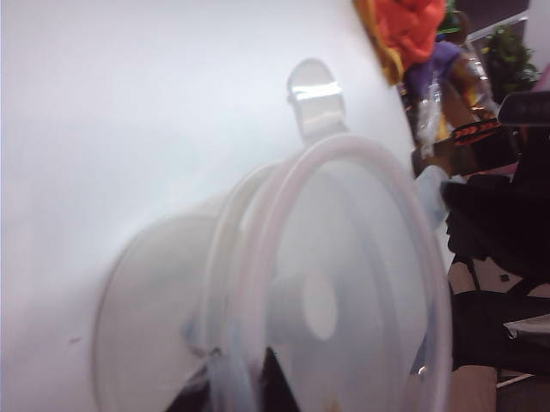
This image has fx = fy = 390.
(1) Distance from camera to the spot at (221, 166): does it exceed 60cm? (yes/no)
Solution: No.
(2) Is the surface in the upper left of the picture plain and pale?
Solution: Yes, it is.
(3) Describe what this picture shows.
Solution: A clear plastic container with a round lid sits on a white surface, with black gripper parts at the right and colorful items in the background.
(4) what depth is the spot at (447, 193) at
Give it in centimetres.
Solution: Approximately 23.7cm.
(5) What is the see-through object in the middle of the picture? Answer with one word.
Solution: Container
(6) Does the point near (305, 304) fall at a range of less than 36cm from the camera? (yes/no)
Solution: Yes.
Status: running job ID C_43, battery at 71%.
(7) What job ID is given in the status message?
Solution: C_43
